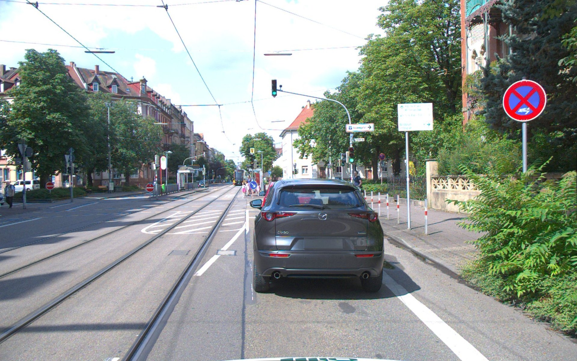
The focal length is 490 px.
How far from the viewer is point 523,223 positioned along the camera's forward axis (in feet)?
21.5

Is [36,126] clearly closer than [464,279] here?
No

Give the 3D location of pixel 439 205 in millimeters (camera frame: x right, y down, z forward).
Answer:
(6054, 1109, 20120)

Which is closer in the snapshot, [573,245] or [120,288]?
[573,245]

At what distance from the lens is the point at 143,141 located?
222 ft

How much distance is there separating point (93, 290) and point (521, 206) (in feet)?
19.6

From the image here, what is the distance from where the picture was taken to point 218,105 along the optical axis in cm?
2896

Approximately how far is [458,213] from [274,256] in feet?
43.7

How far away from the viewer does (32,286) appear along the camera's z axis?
7.25 m

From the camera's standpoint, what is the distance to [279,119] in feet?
199

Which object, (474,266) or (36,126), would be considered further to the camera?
(36,126)

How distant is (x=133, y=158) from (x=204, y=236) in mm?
59665

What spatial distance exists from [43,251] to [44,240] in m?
2.69

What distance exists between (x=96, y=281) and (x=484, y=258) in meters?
5.90

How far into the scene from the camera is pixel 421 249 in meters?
11.1

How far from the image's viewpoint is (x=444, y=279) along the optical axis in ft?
25.8

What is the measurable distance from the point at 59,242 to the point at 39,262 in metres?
3.21

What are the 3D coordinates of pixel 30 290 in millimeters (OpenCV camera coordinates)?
(-3770, 1537, 6952)

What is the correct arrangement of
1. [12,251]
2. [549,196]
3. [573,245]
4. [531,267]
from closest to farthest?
[573,245], [531,267], [549,196], [12,251]

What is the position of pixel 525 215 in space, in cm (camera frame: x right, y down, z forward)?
(291, 45, 606)

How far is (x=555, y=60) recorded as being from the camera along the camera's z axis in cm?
1020

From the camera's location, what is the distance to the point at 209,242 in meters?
11.9

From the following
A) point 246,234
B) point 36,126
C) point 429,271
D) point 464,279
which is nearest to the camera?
point 464,279
